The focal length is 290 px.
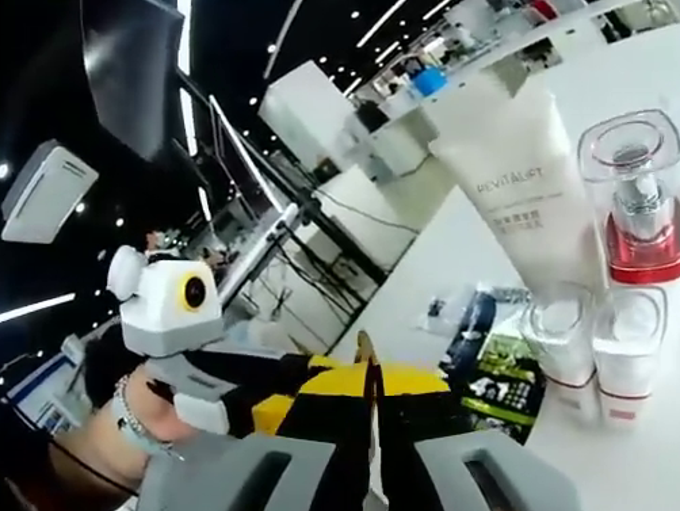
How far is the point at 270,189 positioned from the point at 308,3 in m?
3.790

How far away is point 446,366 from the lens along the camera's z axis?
0.245 m

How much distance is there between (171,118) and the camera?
22.00 inches

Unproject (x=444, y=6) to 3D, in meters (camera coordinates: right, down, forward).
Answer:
(1.650, -4.295, 3.268)

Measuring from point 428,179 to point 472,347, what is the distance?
2.984 meters

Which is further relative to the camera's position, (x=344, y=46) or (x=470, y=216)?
(x=344, y=46)

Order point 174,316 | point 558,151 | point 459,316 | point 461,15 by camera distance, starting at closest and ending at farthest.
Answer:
1. point 558,151
2. point 174,316
3. point 459,316
4. point 461,15

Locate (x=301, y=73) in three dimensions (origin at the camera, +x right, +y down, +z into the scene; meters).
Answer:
(-0.645, -2.635, 3.573)

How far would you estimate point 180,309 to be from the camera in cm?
14.0

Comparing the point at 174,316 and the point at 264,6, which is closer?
the point at 174,316

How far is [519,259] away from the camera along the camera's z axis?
0.115m

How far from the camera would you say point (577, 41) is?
101.4 centimetres

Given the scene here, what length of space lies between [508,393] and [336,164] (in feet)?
13.589

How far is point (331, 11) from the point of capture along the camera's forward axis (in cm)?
298.8

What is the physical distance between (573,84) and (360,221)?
178.5 cm

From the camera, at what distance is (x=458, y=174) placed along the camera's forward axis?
0.367ft

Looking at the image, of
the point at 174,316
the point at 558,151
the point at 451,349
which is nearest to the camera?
the point at 558,151

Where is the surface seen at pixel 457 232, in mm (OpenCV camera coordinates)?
(178, -34, 410)

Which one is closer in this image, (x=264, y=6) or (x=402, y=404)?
(x=402, y=404)

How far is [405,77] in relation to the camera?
3973mm

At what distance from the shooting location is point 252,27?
8.355 ft

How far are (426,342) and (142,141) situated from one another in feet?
2.864

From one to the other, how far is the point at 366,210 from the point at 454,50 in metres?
3.562
